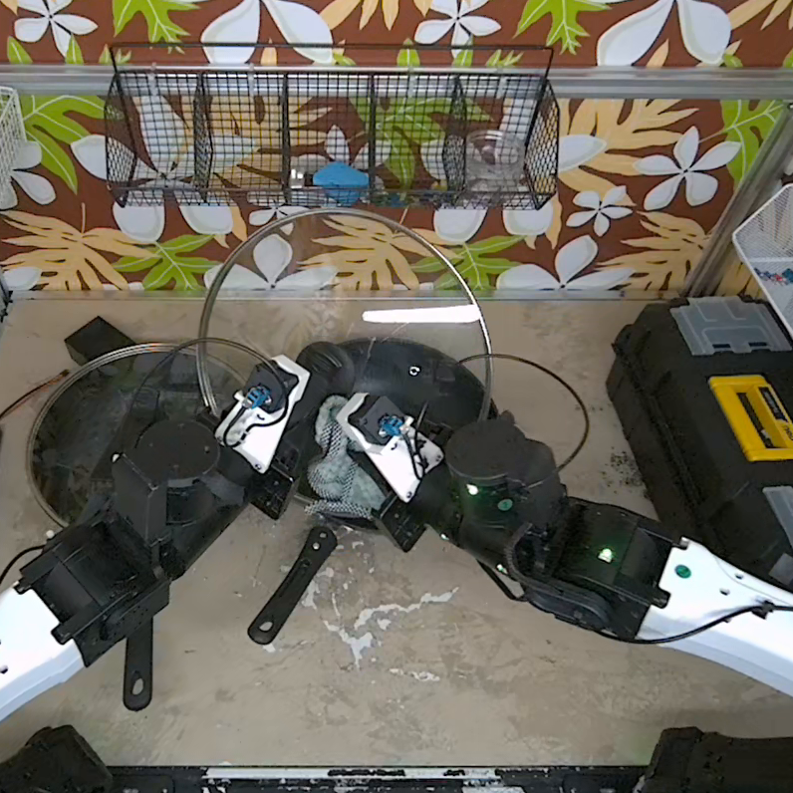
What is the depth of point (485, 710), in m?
0.828
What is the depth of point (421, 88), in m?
0.942
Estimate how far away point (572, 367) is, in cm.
114.7
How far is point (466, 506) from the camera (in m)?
0.528
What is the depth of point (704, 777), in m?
0.624
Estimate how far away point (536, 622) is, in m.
0.893
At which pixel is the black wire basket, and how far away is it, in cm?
(291, 127), 99.0 cm
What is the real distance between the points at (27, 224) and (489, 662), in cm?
92.9
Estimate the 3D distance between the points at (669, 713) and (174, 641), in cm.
57.7
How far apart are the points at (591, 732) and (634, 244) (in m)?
0.754
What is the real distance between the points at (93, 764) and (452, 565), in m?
0.477
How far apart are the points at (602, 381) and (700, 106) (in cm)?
40.8
